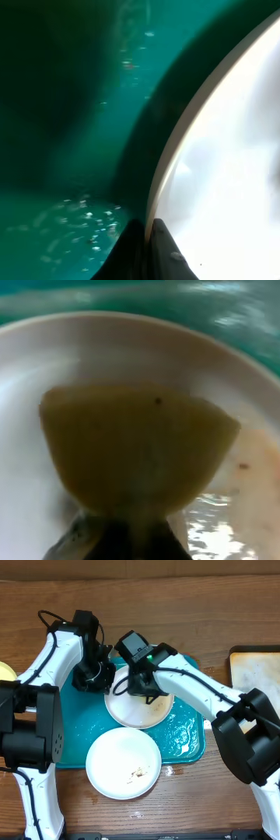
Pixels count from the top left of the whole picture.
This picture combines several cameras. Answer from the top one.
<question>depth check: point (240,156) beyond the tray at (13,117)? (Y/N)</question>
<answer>Y</answer>
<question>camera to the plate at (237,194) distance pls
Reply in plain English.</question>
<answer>Depth: 10.7 centimeters.</answer>
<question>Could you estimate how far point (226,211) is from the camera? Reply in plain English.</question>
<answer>10.9 centimeters or so.</answer>
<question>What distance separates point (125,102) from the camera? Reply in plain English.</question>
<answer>I'd say 8.3 centimeters.</answer>
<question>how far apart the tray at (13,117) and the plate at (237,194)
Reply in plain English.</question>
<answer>I'd say 9.1 centimeters.</answer>
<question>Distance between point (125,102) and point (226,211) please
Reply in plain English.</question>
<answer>It comes to 6.6 centimeters.</answer>
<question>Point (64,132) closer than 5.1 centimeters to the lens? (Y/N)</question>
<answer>N</answer>
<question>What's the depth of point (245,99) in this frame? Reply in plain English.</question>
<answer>Around 8.8 centimeters.</answer>
